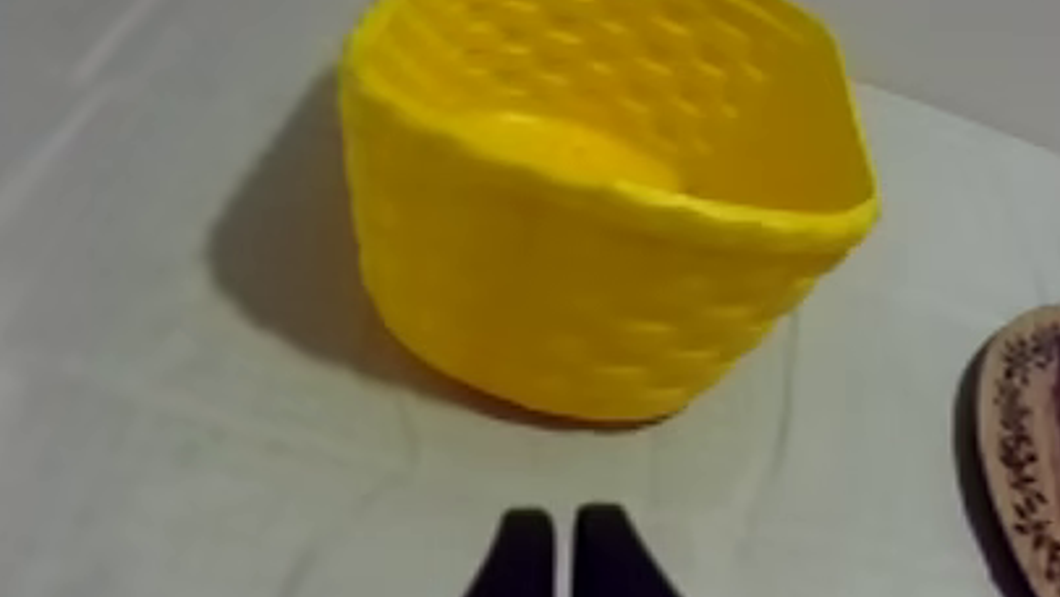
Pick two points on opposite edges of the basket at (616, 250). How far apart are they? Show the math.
Real size ≈ 17.5 cm
Opposite edges: (345, 51), (813, 285)
Apparent size = √((813 - 345)² + (285 - 51)²) = 523 px
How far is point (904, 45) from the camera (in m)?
0.675
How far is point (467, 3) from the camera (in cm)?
46.5
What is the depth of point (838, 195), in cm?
36.4
